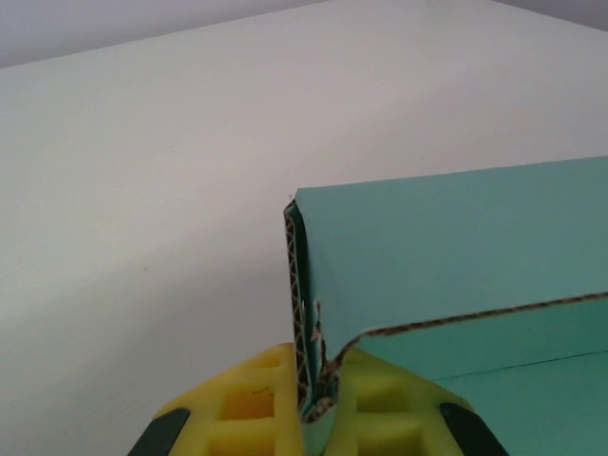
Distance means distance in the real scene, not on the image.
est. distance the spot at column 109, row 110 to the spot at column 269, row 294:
22.6 cm
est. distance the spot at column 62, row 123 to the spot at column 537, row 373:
34.6 cm
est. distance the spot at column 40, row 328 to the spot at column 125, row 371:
4.8 cm
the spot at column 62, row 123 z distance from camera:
28.8 cm
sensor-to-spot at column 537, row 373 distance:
15.7 cm
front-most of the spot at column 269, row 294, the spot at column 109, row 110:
The spot at column 269, row 294
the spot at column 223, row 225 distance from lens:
21.7 cm
